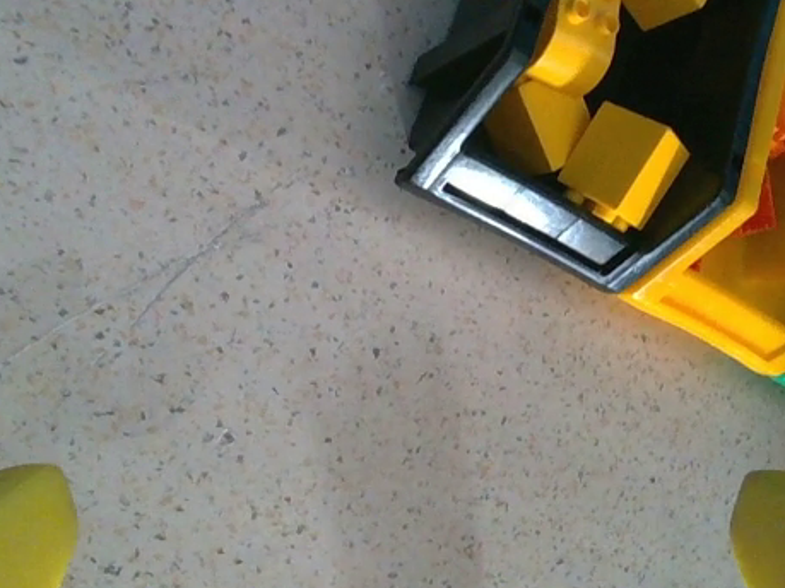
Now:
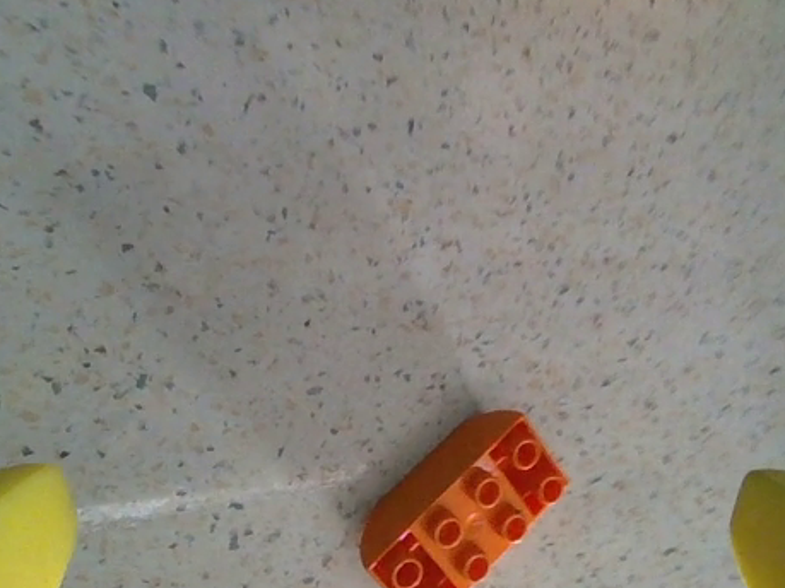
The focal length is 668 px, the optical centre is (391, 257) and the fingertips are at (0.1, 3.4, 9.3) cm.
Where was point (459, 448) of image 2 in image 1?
out of view
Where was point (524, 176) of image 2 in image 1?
[557, 474]
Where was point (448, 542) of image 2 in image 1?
out of view
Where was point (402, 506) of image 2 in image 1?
out of view
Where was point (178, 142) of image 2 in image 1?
[379, 386]
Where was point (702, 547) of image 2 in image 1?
out of view
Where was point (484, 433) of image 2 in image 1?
out of view
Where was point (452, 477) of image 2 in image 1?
out of view
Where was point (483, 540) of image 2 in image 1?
out of view
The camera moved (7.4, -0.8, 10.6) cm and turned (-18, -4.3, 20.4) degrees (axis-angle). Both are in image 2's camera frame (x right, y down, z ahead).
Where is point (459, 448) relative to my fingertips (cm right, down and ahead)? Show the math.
Same point in image 1: out of view, so can't triangulate
Estimated depth ≈ 20.2 cm
Right of the camera = (x - centre x) * depth / focal length = (459 - 391) * 20.2 / 668 = 2.1 cm
Down from the camera = (y - centre y) * depth / focal length = (448 - 257) * 20.2 / 668 = 5.8 cm
From the fingertips = (right, down, depth) - fingertips = (2.1, 5.8, 20.2) - (0.1, 3.4, 9.3) = (2.0, 2.4, 10.9) cm
Between the fingers? no
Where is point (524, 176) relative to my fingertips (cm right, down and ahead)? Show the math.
Same point in image 1: (557, 474)
Lens distortion: small
Without the rotation = (557, 474) rotated by (18, 4.3, -20.4) degrees = (632, 185)
Disparity in x = 632 - 524 = 108 px
Pixels from centre = 632 - 391 = 241 px
Depth = (focal length * move right - pixels from centre * move ahead) / disparity = (668 * 7.4 - 241 * 10.6) / 108 = (4943.2 - 2554.6) / 108 = 2388.6 / 108 = 22.1 cm
Right of the camera = (x - centre x) * depth / focal length = (524 - 391) * 22.1 / 668 = 4.4 cm
Down from the camera = (y - centre y) * depth / focal length = (176 - 257) * 22.1 / 668 = -2.7 cm
From the fingertips = (right, down, depth) - fingertips = (4.4, -2.7, 22.1) - (0.1, 3.4, 9.3) = (4.3, -6.1, 12.8) cm
Between the fingers? no
